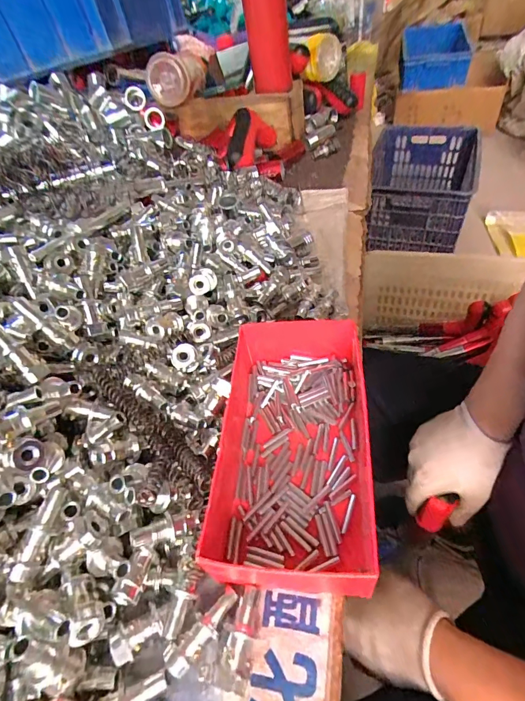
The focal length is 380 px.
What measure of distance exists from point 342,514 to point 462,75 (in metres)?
2.264

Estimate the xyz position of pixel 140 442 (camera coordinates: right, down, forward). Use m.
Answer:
(-0.094, 0.070, 0.294)

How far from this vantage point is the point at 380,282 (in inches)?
38.96

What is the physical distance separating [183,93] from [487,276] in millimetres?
773

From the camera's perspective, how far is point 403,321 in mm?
1064

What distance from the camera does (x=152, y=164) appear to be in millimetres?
558

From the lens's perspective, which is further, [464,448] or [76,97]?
[76,97]

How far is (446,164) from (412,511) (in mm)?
1529

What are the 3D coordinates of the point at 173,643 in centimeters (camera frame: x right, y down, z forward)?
(-5.2, 17.3, 22.5)

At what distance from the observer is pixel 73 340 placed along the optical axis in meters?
0.309

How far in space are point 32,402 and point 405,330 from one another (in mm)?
930

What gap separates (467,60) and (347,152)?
5.592 feet

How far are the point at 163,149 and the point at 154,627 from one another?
23.82 inches

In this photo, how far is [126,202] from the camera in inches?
16.85

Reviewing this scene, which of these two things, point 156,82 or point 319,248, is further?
point 156,82

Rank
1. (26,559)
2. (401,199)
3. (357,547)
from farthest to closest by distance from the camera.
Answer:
(401,199)
(357,547)
(26,559)

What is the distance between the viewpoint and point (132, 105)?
0.605 meters

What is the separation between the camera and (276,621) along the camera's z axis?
0.239m

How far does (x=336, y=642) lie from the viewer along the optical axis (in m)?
0.229

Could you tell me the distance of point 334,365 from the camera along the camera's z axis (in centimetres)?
34.3

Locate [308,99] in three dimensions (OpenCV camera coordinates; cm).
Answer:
(8.8, -47.3, 71.9)

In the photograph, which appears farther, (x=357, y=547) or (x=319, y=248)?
(x=319, y=248)

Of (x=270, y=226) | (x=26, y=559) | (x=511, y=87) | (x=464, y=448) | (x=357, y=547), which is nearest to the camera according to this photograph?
(x=26, y=559)
